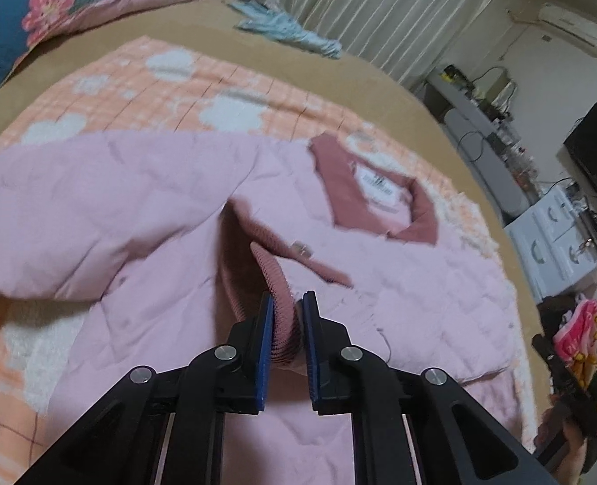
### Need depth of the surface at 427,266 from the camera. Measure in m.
0.279 metres.

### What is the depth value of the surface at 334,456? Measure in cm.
14.9 centimetres.

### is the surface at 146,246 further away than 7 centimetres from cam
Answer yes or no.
Yes.

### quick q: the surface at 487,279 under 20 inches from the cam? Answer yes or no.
Yes.

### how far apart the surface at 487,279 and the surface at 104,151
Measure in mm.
507 millimetres.

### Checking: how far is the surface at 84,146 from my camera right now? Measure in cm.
17.6 centimetres.

